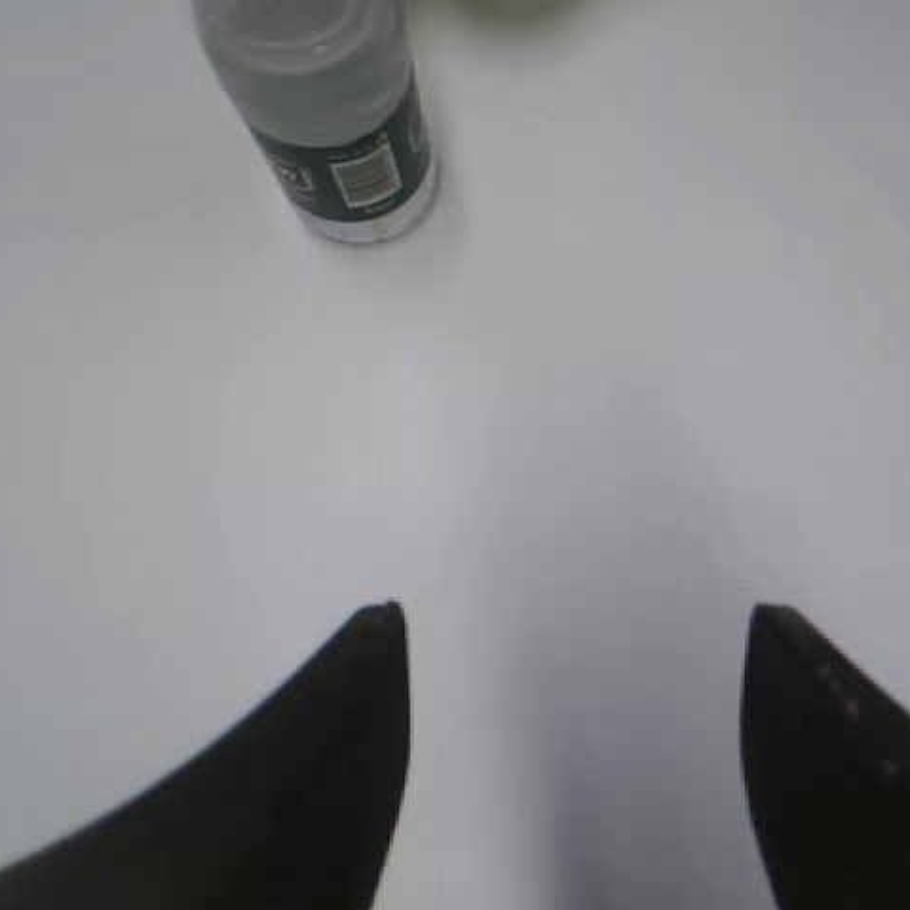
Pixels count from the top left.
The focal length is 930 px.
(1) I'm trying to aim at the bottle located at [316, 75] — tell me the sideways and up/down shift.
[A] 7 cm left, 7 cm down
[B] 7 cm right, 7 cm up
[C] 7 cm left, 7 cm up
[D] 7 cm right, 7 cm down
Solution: C
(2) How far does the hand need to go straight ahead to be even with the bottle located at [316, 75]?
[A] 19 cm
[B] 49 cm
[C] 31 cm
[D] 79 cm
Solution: A
